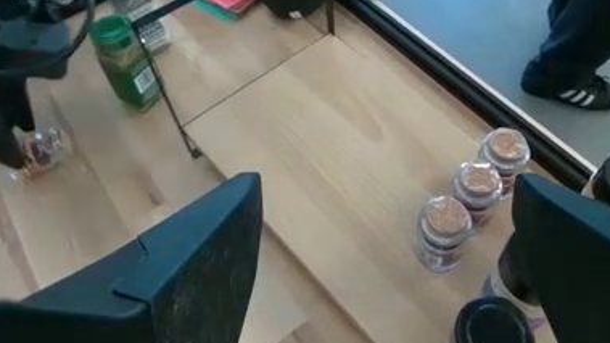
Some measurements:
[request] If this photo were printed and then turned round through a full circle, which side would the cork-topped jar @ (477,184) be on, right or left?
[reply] right
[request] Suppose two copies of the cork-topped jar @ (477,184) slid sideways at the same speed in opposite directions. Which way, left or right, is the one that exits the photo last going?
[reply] left
